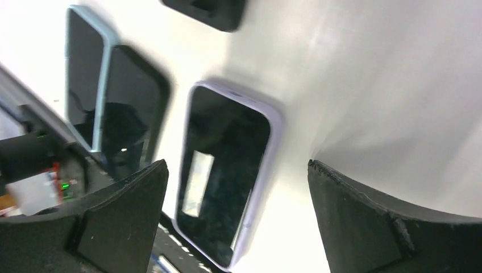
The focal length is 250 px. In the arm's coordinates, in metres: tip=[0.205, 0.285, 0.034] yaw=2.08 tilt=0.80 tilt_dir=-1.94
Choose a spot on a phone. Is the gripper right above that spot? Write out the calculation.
Phone: at (235, 123)
Going straight down, the gripper lands at: (252, 155)
Gap right in the picture ≈ -0.014 m
Gap up in the picture ≈ 0.020 m
Picture right, in the arm's axes = (cos(yaw), sin(yaw)) = (cos(2.08), sin(2.08)) = (-0.487, 0.873)
Picture up, in the arm's axes = (-sin(yaw), cos(yaw)) = (-0.873, -0.487)
Move = gap right × picture right + gap up × picture up = -0.014 × (-0.487, 0.873) + 0.020 × (-0.873, -0.487) = (-0.011, -0.022) m
Goal = tip + move = (0.205, 0.285) + (-0.011, -0.022) = (0.194, 0.263) m
Distance to move = √((-0.011)² + (-0.022)²) = 0.025 m
Lined up (within 0.02 m)? 0.025 ≥ 0.02, so no
